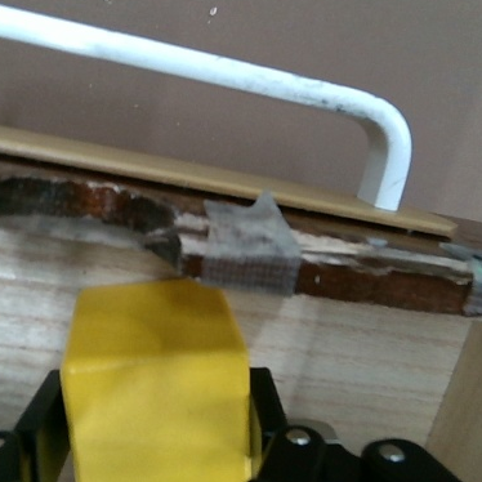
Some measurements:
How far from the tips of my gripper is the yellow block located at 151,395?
1.2 inches.

